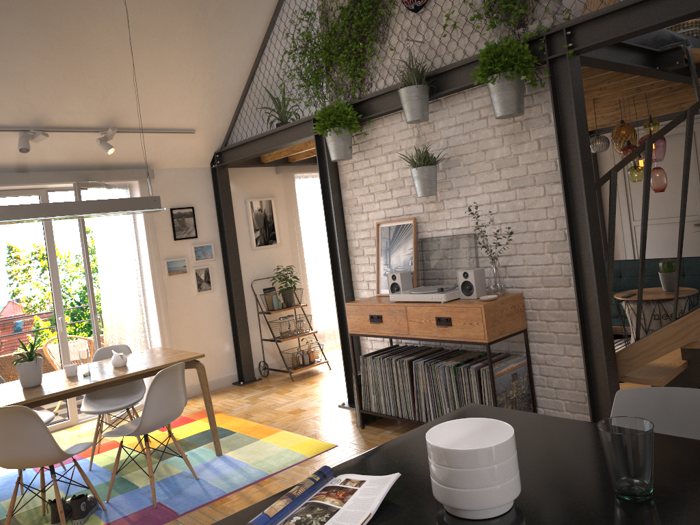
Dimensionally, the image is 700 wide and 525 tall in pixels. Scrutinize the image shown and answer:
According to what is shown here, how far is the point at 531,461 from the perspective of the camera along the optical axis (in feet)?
4.67

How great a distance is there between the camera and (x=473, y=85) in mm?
3988

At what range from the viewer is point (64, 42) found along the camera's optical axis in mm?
4689

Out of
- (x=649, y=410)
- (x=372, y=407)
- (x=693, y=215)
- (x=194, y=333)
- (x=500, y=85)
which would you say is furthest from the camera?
(x=693, y=215)

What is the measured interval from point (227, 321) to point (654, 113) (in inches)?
218

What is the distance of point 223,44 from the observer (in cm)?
550

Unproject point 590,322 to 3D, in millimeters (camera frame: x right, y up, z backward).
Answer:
(1418, -505, -3573)

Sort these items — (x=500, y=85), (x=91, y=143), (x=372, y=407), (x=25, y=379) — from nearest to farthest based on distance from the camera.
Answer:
(x=500, y=85) < (x=25, y=379) < (x=372, y=407) < (x=91, y=143)

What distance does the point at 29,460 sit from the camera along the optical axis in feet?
10.7

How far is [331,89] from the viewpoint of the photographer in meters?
5.12

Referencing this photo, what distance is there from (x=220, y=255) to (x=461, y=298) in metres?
3.40

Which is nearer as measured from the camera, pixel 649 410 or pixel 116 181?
pixel 649 410

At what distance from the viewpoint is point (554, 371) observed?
383 cm

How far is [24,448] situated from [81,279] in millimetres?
52249

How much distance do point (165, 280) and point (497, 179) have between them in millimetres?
3683

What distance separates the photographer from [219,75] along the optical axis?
574 cm

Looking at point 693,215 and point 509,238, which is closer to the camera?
point 509,238

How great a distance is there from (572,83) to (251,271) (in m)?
4.34

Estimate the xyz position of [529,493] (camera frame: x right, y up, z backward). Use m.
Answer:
(0.37, -0.54, -1.27)

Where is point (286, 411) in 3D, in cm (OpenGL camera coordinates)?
(-55, -153, -528)

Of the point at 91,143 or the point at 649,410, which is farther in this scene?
the point at 91,143

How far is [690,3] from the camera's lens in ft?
9.87

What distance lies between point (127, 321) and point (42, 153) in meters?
1.73
